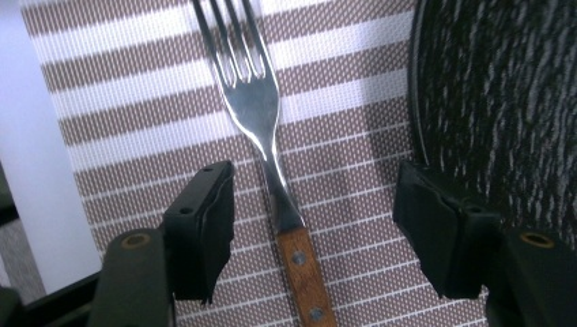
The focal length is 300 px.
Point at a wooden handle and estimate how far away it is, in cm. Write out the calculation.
Location: (295, 244)
Endpoints: (289, 284), (321, 275)
Span in the image = sqrt((321 - 289)^2 + (284 - 275)^2) = 33 px
True span: about 1.4 cm
Distance from the camera = focal length * true span / span in the image = 300 * 1.4 / 33 = 12.7 cm
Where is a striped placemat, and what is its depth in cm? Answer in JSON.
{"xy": [147, 127], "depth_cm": 12.6}
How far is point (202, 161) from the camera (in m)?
0.129
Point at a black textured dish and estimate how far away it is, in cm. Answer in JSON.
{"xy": [493, 64], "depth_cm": 11.6}
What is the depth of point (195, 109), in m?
0.126
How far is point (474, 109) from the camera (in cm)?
11.6
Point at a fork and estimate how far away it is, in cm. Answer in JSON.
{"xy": [245, 78], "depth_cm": 12.5}
